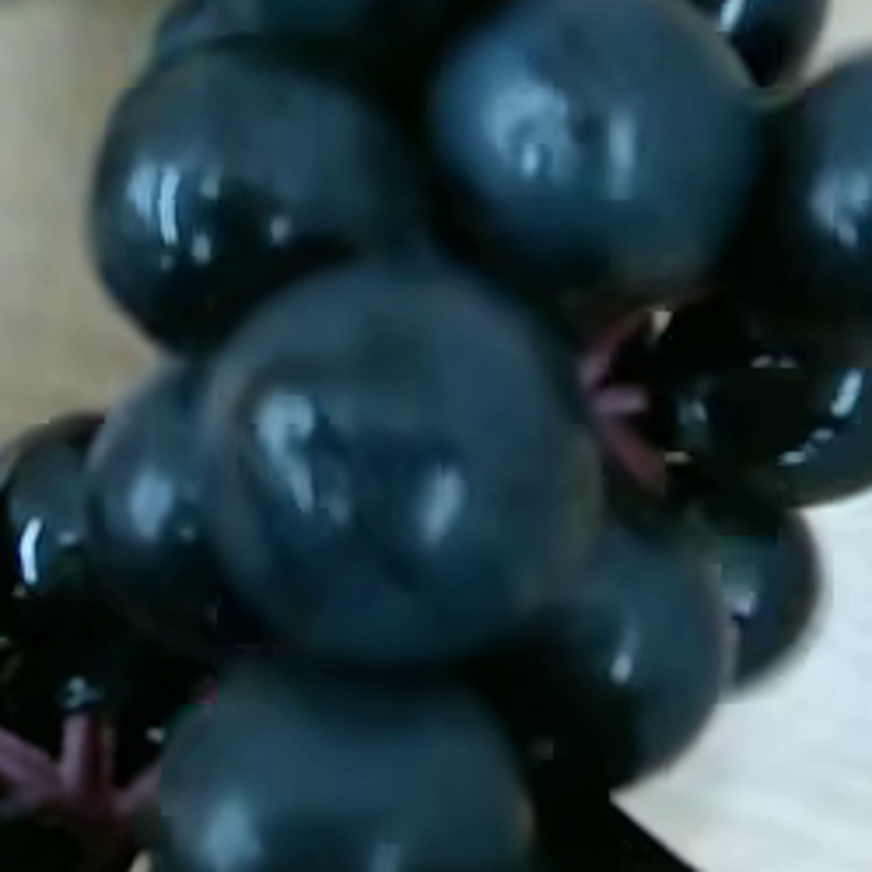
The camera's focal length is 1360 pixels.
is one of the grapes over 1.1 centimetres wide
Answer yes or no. yes
